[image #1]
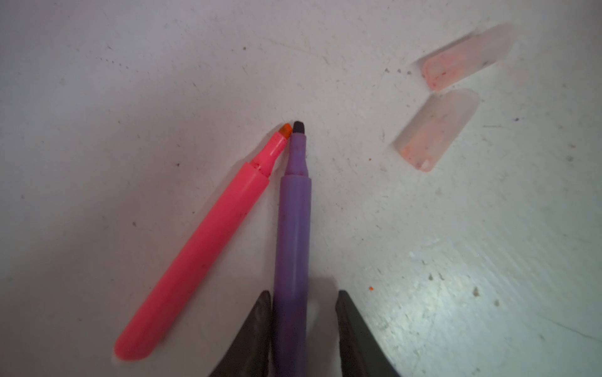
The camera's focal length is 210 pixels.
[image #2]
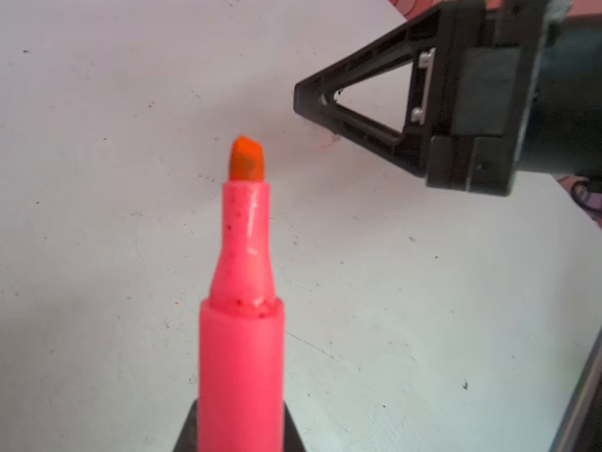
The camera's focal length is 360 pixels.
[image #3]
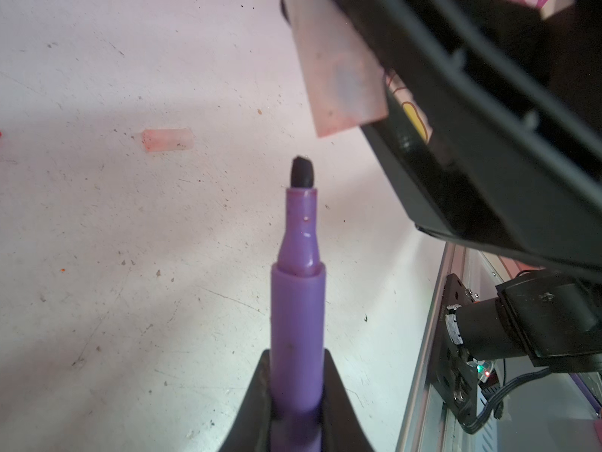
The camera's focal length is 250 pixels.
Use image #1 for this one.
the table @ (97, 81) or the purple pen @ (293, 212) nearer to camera The purple pen
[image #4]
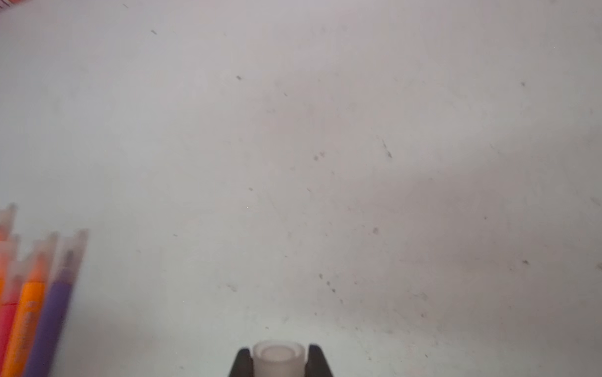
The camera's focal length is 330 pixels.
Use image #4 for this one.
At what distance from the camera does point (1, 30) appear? Approximately 478 mm
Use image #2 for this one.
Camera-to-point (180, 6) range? Approximately 370 mm
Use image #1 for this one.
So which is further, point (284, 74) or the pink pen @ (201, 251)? Point (284, 74)
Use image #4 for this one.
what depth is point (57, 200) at Approximately 312 mm
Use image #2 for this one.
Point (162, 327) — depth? Approximately 219 mm
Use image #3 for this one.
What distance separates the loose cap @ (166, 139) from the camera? Approximately 194 mm
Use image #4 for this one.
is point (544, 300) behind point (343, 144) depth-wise Nope
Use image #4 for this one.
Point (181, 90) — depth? Approximately 304 mm
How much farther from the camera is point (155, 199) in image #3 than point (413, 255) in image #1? 83 mm
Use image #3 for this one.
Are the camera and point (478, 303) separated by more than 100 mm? Yep
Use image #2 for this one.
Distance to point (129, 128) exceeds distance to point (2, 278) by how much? Approximately 88 mm
